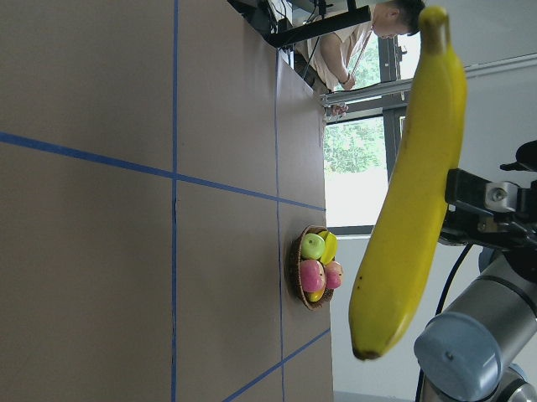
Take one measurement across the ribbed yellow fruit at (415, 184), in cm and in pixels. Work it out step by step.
Physical span ≈ 16.3 cm
Edges: (372, 358), (450, 43)
Span in pixels = √((450 - 372)² + (358 - 43)²) = 325 px
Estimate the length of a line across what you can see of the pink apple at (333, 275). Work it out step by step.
Physical span ≈ 8.0 cm
Edges: (333, 260), (333, 288)
Span in pixels = 288 - 260 = 28 px
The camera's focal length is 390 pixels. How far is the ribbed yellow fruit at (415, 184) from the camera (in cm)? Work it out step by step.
Depth = focal length × physical span / span in pixels = 390 × 16.3 / 325 = 19.6 cm
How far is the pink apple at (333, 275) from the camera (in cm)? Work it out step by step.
Depth = focal length × physical span / span in pixels = 390 × 8.0 / 28 = 111.4 cm
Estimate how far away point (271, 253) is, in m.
0.934
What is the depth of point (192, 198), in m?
0.666
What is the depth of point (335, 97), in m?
1.377
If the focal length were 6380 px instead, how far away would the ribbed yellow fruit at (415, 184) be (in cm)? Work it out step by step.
Depth = focal length × physical span / span in pixels = 6380 × 16.3 / 325 = 320.0 cm
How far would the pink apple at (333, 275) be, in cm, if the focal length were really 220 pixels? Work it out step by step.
Depth = focal length × physical span / span in pixels = 220 × 8.0 / 28 = 62.9 cm
